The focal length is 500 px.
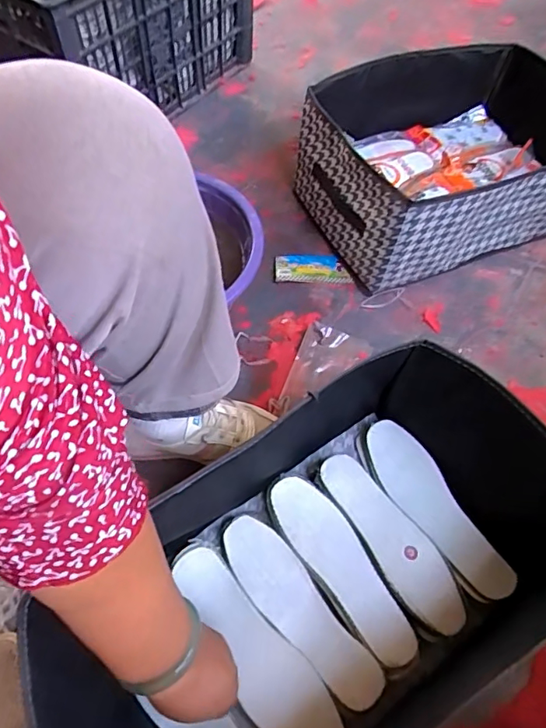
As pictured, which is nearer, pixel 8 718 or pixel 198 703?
pixel 198 703

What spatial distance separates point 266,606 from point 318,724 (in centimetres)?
11.4

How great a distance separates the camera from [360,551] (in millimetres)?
563

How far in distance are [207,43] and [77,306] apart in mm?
974

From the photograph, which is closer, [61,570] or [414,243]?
[61,570]

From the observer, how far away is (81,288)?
265 millimetres

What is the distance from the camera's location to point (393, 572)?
55.1cm

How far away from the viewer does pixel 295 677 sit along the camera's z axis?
493mm

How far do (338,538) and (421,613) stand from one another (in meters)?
0.112

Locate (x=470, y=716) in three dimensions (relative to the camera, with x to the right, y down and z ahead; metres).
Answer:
(0.203, 0.362, 0.513)

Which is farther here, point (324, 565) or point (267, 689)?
point (324, 565)

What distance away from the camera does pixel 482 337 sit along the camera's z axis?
762 millimetres

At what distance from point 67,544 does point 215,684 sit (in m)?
0.238

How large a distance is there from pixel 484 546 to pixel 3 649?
1.733 ft

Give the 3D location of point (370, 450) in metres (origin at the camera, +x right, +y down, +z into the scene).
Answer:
(0.125, 0.111, 0.641)

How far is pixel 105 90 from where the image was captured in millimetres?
241

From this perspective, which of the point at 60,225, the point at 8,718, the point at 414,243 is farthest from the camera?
the point at 414,243

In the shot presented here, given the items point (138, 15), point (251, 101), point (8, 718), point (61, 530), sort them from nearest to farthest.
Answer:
1. point (61, 530)
2. point (8, 718)
3. point (138, 15)
4. point (251, 101)

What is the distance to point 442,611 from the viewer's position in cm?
52.8

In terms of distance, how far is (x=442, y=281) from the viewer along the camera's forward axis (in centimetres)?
81.3

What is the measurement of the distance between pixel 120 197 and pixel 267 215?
64.9cm

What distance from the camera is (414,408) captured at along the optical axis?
0.600 meters

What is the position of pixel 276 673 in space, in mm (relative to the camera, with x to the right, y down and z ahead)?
(3, 306, 493)
